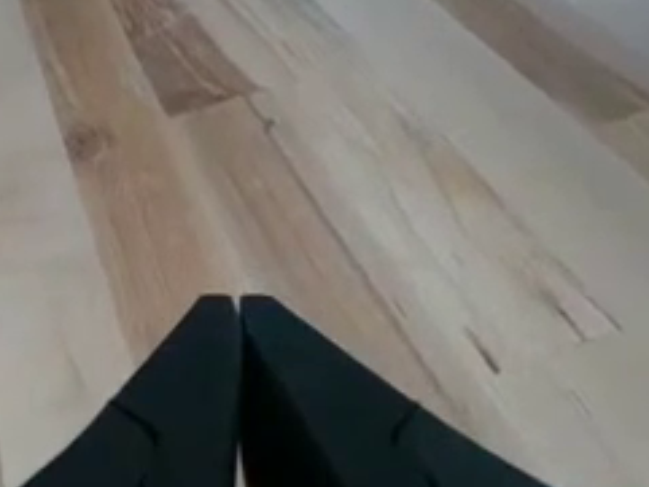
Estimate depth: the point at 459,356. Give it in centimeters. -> About 25.6 centimeters.
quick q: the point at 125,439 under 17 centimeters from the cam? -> Yes.
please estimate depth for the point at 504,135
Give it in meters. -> About 0.326 meters.
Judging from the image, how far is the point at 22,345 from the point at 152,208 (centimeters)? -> About 7.1 centimeters.
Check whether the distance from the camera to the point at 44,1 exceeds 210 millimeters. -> Yes.
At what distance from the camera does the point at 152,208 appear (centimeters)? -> About 31.1 centimeters.
